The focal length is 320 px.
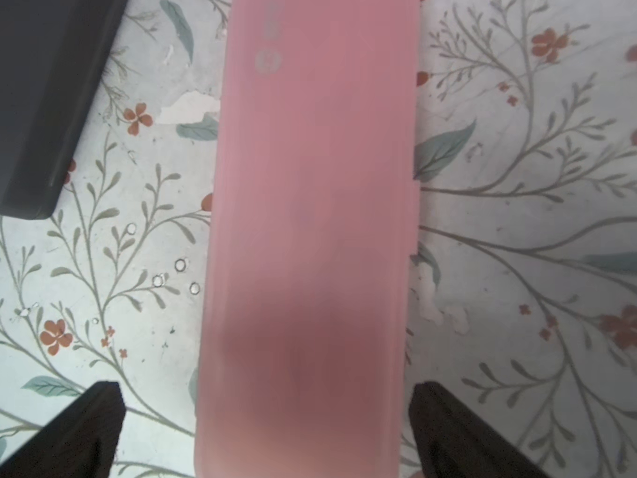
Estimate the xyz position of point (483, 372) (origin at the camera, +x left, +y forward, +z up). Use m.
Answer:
(-0.062, 0.137, -0.048)

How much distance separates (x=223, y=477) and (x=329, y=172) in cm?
12.4

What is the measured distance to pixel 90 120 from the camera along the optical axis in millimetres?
140

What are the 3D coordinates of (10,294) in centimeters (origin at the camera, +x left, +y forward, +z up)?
(15.5, 13.6, -2.6)

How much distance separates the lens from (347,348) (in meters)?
0.129

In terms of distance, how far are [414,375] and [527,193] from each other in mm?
81

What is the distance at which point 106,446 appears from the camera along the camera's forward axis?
0.087 meters

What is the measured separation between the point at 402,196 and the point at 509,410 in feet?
0.280

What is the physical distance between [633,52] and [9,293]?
29.2 centimetres

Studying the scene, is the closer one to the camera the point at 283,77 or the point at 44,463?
the point at 44,463

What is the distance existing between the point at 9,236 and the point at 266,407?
151mm

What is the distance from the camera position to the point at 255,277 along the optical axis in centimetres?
13.0

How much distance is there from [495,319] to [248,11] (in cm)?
16.2

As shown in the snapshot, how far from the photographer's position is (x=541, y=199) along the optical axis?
140 millimetres

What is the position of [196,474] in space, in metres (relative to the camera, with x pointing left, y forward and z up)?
(0.053, 0.132, -0.094)

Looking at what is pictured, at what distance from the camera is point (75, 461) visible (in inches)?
2.85

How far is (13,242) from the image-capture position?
137 millimetres

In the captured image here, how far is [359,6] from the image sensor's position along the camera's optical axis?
139mm

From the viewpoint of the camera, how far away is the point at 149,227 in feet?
0.453
